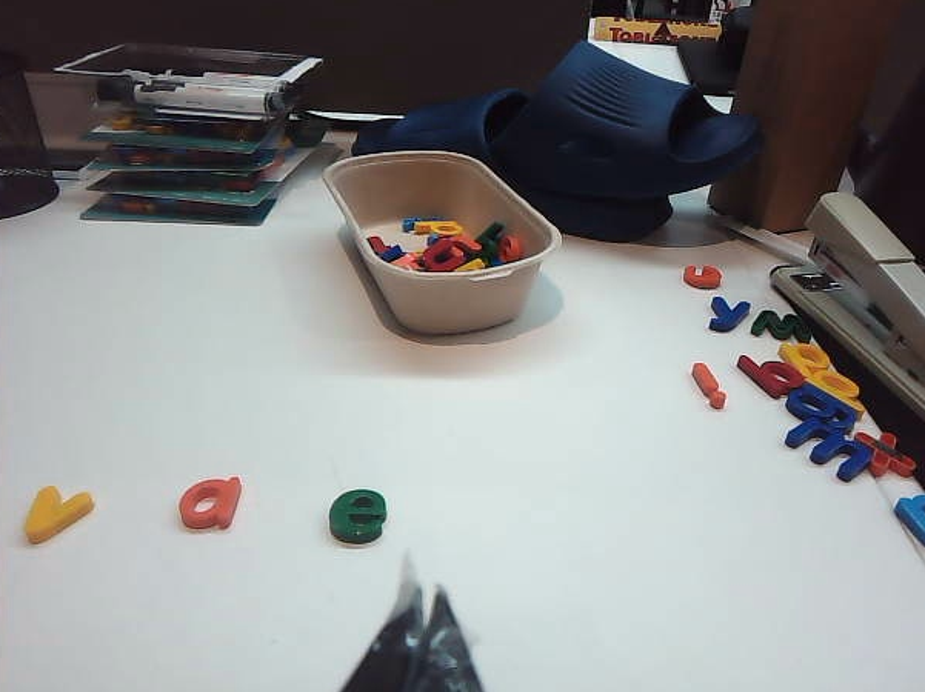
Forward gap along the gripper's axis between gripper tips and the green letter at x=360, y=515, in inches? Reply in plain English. Along where the gripper points, the separation between its tips and the green letter at x=360, y=515 is 5.4 inches.
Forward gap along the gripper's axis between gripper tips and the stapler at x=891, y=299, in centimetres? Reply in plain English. The stapler at x=891, y=299 lies ahead of the gripper tips, along the gripper axis, by 27.0 centimetres.
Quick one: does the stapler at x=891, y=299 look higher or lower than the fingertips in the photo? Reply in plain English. In the photo, the stapler at x=891, y=299 appears higher than the fingertips.
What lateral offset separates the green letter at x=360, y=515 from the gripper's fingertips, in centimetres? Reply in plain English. Compared with the fingertips, the green letter at x=360, y=515 sits off to the side by 4.5 centimetres to the left.
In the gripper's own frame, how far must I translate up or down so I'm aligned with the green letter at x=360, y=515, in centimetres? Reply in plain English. The TCP, moving up or down in the gripper frame to center on the green letter at x=360, y=515, needs to go 12.4 centimetres down.
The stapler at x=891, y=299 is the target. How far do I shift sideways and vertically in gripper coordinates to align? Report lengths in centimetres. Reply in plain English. The alignment correction needed for the stapler at x=891, y=299 in the gripper's own frame is 21.5 centimetres to the right and 9.6 centimetres down.
